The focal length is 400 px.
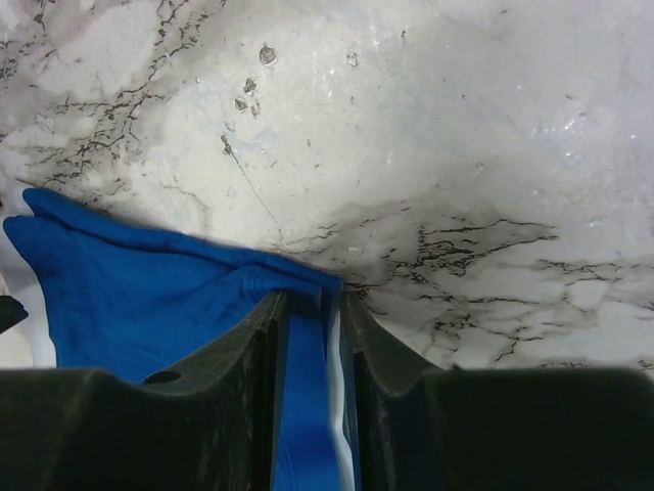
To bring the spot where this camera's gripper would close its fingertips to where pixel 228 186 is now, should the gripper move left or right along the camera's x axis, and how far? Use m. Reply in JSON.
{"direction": "left", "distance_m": 0.033}

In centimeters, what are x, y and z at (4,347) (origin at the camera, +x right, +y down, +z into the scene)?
(-24.5, 7.4, 29.7)

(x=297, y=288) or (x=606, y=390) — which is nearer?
(x=606, y=390)

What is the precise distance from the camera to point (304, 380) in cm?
17.0

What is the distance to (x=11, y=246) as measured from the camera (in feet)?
0.704

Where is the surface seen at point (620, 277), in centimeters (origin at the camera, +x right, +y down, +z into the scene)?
(8.1, 0.8, 11.1)

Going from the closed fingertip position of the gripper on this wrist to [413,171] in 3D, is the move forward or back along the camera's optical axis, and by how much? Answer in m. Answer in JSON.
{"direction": "back", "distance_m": 0.027}

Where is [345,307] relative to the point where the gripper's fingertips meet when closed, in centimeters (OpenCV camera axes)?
(1.1, -0.1, -2.5)

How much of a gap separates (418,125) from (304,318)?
8.3 cm

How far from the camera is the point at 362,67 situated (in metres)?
0.115

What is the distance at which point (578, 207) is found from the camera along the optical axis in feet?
0.354

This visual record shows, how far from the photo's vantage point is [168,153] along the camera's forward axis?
15.7cm

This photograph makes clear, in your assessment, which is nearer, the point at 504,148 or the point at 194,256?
the point at 504,148

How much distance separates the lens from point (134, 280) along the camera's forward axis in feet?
0.615

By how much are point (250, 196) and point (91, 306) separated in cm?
12.4

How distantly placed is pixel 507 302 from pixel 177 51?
13.9cm

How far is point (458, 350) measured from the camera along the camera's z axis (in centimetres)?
14.1

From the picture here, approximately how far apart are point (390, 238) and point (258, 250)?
55 mm

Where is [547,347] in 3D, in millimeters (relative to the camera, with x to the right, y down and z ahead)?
(70, 32, 128)

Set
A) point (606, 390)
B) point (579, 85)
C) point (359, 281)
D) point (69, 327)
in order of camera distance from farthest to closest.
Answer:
point (69, 327) → point (359, 281) → point (579, 85) → point (606, 390)

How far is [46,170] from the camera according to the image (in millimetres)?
192

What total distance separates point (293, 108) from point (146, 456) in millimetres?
108

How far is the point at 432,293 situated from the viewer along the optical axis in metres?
0.136

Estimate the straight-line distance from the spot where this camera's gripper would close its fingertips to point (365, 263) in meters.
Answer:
0.024

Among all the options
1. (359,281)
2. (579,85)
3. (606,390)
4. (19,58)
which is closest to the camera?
(606,390)

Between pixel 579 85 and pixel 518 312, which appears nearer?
pixel 579 85

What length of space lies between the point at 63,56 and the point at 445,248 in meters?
0.165
